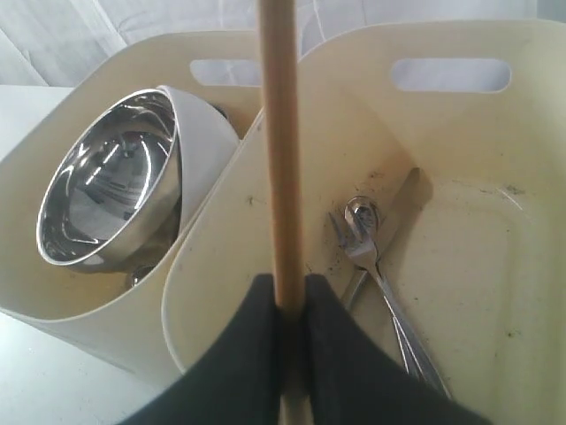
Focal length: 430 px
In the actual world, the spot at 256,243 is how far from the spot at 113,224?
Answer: roughly 0.087 m
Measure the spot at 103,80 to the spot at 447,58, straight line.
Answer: Looks like 0.269 m.
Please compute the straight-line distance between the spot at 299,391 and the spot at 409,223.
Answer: 0.250 m
